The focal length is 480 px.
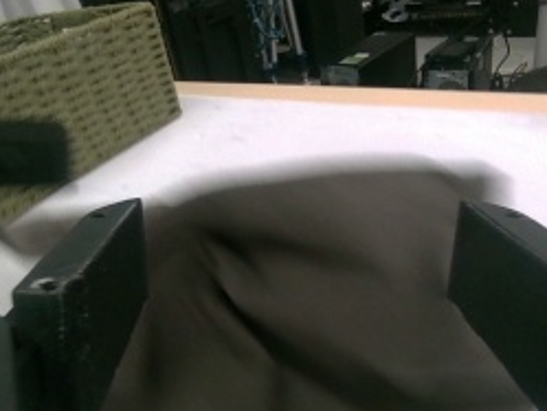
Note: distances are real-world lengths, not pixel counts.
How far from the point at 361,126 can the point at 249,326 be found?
23.7cm

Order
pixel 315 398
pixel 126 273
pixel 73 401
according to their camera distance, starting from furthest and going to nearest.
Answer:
pixel 315 398, pixel 126 273, pixel 73 401

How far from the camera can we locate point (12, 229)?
1.224 feet

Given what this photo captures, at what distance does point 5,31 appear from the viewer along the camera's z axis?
1.928 ft

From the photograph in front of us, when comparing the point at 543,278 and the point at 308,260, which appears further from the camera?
the point at 308,260

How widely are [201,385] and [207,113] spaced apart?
0.350 metres

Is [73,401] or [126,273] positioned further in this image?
[126,273]

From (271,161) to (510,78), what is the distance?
1.774 metres

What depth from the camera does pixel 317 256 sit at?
27.6cm

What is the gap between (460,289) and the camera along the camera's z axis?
0.111 metres

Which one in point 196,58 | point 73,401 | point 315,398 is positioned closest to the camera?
point 73,401

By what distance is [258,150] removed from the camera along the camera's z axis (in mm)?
413

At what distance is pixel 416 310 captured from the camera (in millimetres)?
230

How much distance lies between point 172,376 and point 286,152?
0.226 meters

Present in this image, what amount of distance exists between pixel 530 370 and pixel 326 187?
258mm

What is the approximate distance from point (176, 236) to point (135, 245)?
8.88 inches

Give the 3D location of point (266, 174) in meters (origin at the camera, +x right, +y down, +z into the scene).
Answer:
(-0.006, -0.024, 0.373)

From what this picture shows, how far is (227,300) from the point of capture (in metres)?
0.258

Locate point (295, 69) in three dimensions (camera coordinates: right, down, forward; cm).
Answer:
(11.3, -71.9, 252.2)

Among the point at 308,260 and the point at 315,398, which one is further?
the point at 308,260

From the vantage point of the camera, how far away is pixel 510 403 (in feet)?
0.605

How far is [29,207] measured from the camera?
1.301 ft

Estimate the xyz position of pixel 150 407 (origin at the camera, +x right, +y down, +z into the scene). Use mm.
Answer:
(-55, 90, 210)
